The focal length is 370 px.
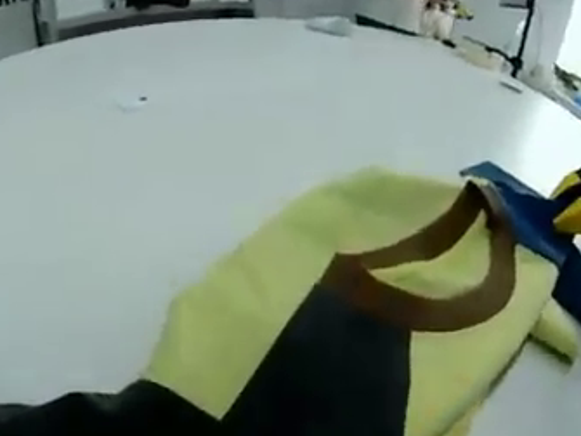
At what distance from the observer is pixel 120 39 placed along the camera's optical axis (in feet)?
2.252

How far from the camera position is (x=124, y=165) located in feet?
0.872

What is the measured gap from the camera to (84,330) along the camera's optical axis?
0.149m

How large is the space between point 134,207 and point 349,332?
15.9cm

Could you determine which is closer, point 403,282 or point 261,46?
point 403,282

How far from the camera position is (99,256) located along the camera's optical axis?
18.8 centimetres

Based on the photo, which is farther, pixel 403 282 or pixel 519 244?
pixel 519 244

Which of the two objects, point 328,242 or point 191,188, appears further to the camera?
point 191,188

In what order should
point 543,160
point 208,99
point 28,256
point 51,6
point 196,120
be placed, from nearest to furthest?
1. point 28,256
2. point 196,120
3. point 208,99
4. point 543,160
5. point 51,6

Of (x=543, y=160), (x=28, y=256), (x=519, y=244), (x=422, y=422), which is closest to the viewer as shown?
(x=422, y=422)

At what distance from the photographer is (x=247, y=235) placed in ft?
0.723

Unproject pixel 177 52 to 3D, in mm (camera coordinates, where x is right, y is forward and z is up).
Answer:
(-183, 581, 297)

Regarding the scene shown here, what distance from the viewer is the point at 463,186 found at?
0.231 metres

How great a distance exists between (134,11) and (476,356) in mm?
2123

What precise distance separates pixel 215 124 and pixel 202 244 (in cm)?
17.3

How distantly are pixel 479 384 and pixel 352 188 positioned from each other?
130mm

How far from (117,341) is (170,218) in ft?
0.305

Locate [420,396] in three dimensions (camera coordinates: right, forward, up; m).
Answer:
(0.056, 0.132, -0.070)

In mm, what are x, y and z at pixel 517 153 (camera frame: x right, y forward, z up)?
(350, 485, 114)

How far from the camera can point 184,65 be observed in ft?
1.679

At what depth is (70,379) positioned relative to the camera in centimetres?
12.7

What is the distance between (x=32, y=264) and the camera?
17.3 cm

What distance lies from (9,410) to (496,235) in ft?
0.920
